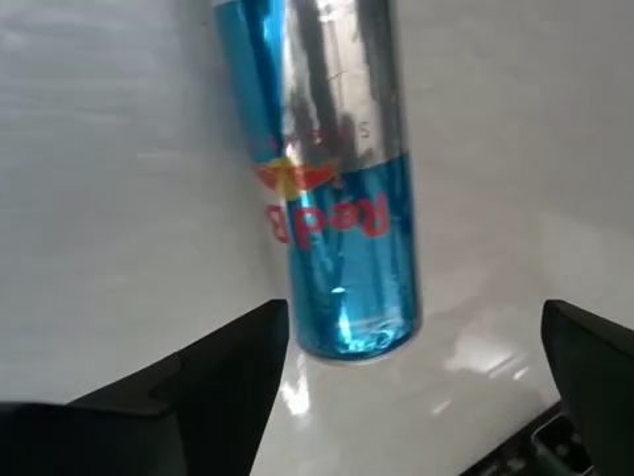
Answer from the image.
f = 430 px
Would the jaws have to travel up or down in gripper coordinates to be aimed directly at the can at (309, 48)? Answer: up
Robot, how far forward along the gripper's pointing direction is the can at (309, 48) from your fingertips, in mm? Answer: 25 millimeters
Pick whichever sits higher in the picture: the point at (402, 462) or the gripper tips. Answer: the gripper tips
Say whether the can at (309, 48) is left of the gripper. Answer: yep
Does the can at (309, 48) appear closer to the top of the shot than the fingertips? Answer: yep
